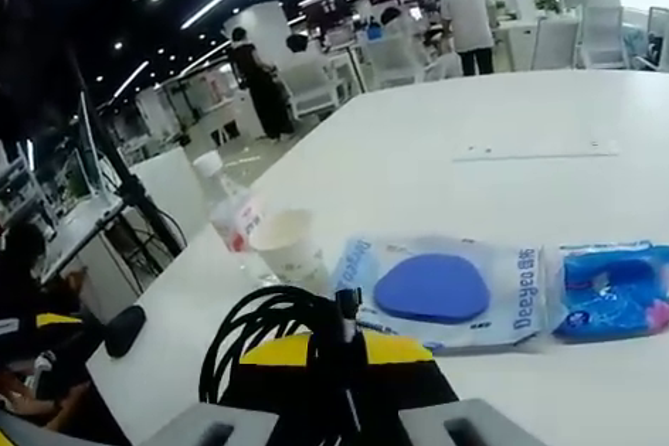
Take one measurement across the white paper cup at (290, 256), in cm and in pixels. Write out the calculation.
Real size: about 5.5 cm
Opposite edges: (267, 263), (319, 248)
Size in the image = sqrt((319 - 267)^2 + (263 - 248)^2) = 54 px
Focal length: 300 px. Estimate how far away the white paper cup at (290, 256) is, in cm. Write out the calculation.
Depth = focal length * real size / size in the image = 300 * 5.5 / 54 = 30.6 cm
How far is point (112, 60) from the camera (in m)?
3.768
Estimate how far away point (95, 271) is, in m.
1.254
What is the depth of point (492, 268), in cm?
25.1
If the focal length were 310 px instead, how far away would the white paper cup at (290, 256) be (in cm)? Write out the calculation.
Depth = focal length * real size / size in the image = 310 * 5.5 / 54 = 31.6 cm
